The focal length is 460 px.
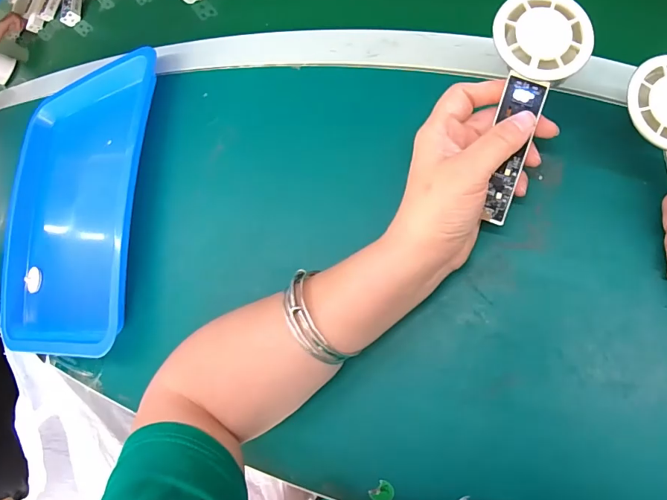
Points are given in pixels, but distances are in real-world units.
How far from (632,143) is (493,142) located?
13.9 cm

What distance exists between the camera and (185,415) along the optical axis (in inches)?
11.10

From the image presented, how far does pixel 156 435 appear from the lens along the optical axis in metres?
0.259

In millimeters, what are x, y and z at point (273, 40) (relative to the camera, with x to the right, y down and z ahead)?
(-67, -211, 423)

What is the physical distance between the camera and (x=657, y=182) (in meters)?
0.274

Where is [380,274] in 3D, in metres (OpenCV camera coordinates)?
(0.029, 0.015, 0.278)

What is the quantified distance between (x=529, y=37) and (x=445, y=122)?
0.076 meters

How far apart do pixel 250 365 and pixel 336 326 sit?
0.209 feet

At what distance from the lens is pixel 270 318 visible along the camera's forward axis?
29.9cm

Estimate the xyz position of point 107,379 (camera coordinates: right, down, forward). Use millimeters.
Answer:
(-243, 124, 424)

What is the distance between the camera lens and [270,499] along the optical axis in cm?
78.3

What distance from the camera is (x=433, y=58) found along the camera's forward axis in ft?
1.157

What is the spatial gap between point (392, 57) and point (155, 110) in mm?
265

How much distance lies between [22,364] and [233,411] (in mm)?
462

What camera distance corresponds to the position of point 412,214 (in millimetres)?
268

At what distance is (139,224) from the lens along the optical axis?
440 millimetres

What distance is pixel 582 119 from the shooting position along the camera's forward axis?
0.299 metres
